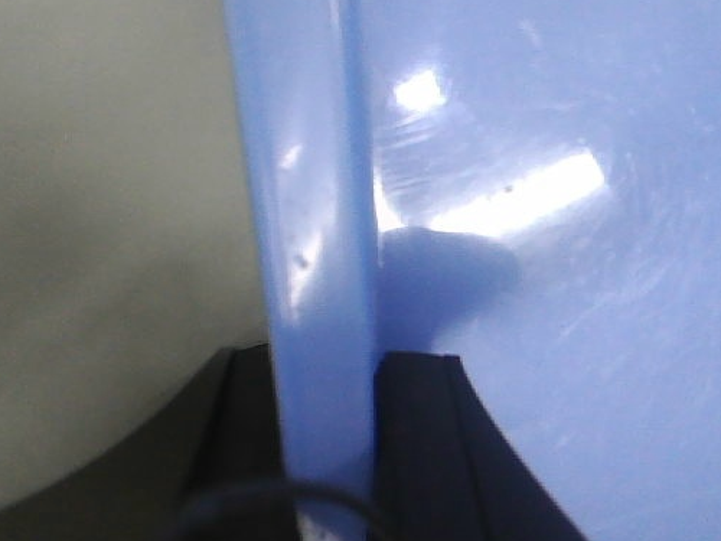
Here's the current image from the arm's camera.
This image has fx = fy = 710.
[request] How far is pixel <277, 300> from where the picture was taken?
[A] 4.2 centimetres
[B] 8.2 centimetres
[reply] [B] 8.2 centimetres
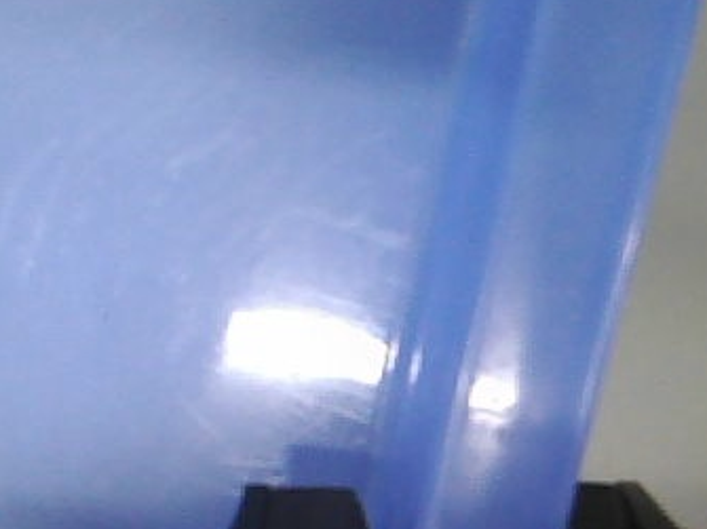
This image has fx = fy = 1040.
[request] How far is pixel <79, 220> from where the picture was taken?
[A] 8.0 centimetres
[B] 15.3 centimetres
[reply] [B] 15.3 centimetres
